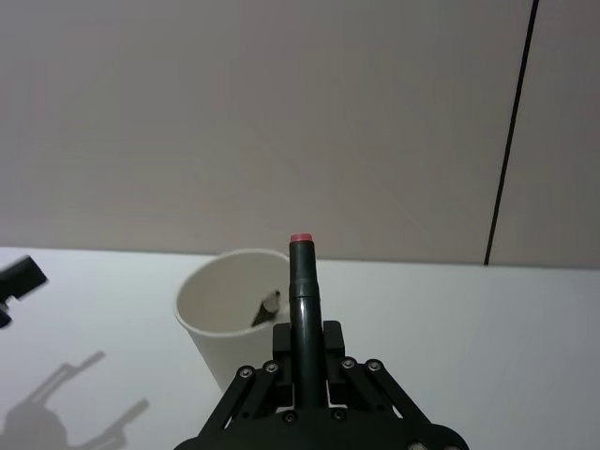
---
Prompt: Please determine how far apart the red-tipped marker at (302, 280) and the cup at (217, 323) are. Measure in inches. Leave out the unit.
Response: 5.8

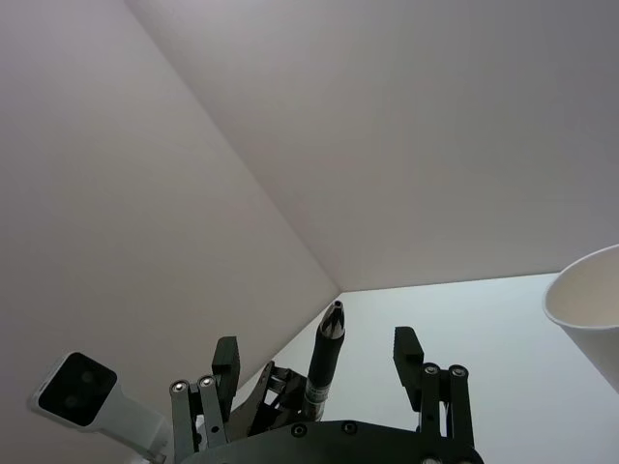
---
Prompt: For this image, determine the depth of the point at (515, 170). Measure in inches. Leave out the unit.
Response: 17.2

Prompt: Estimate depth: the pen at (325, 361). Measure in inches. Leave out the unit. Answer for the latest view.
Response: 6.4

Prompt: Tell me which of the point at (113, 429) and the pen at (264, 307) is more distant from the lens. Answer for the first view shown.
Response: point at (113, 429)

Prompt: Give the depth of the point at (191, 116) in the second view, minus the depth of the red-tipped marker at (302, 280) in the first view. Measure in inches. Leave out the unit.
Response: 25.7

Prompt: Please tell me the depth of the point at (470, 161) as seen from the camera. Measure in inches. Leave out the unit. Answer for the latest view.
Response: 18.6

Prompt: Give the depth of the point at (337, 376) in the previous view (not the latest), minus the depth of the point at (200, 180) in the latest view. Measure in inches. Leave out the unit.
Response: -26.3

